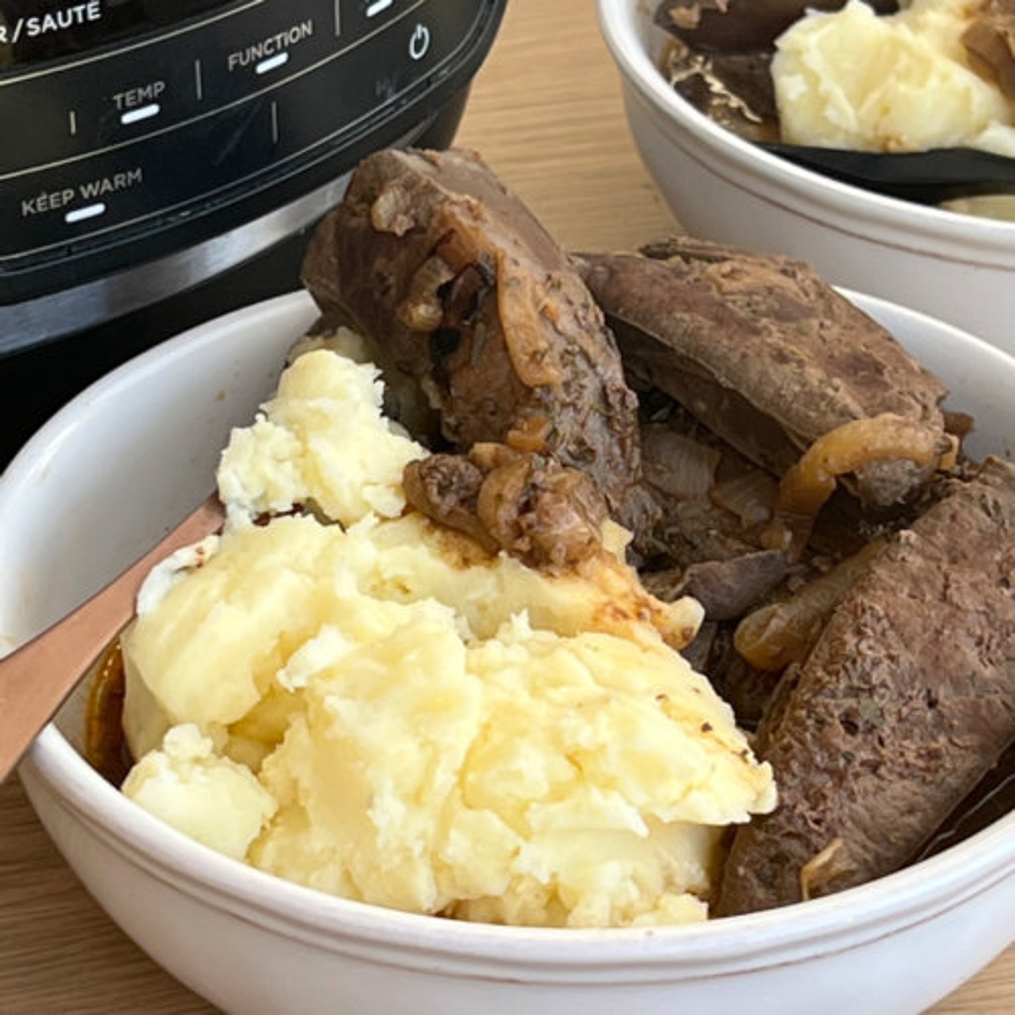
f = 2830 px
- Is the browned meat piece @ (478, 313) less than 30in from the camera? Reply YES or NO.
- YES
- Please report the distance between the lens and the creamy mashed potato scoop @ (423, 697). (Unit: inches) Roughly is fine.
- 18in
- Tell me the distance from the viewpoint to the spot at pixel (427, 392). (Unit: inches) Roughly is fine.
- 20in
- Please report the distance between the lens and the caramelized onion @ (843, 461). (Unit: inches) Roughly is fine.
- 20in
